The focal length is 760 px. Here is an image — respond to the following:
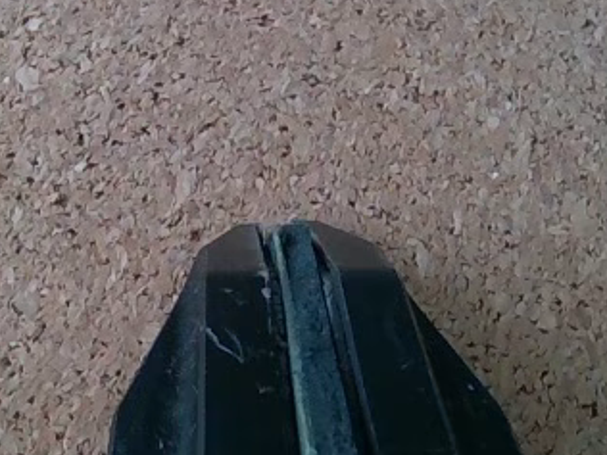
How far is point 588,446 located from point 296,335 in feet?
0.159

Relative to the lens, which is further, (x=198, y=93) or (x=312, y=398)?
(x=198, y=93)

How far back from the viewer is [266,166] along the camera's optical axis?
4.48 inches

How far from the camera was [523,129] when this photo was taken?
0.118 meters

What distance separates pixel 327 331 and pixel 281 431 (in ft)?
0.046

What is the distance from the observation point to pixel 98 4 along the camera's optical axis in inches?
4.88

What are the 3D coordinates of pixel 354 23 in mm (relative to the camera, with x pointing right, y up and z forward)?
(8, 33, 125)

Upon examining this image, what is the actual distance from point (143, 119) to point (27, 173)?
0.020m

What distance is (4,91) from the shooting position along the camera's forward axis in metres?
0.117

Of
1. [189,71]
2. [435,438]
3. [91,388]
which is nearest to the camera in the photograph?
[435,438]

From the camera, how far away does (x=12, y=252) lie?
0.106 metres

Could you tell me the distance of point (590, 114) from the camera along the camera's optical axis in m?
0.120

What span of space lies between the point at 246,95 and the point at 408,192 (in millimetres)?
29

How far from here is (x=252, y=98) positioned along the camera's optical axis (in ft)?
0.388

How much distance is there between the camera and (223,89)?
119 millimetres

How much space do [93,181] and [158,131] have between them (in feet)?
0.042

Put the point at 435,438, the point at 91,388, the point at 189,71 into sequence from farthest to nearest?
the point at 189,71 → the point at 91,388 → the point at 435,438

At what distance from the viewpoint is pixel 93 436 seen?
0.097 metres

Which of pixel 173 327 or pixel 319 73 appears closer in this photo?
pixel 173 327

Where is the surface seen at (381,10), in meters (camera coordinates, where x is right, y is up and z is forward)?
(0.013, 0.036, 0.126)

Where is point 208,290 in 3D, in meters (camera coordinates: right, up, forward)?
(-0.010, -0.007, 0.078)
